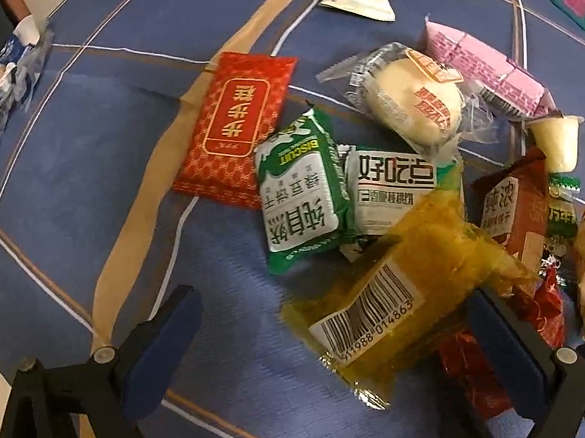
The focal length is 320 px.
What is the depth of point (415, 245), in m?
0.12
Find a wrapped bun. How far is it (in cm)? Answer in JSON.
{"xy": [417, 98], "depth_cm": 15.3}
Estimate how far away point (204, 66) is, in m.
0.21
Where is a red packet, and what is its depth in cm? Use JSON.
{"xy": [235, 123], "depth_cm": 18.6}
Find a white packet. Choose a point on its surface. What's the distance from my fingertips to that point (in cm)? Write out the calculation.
Where the fingertips would meet: pixel (331, 280), depth ~ 13.1 cm
White packet: pixel (392, 190), depth ~ 15.8 cm
Forward = object depth - fingertip depth = 15.8 - 13.1 = 2.7 cm
Right of the fingertips ~ 3.0 cm
Down from the fingertips ~ -3.9 cm
Total distance = sqrt(forward**2 + right**2 + down**2) = sqrt(2.7**2 + 3.0**2 + (-3.9)**2) = 5.6 cm
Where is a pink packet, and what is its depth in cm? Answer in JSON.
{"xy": [482, 70], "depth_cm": 16.6}
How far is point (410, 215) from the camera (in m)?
0.15
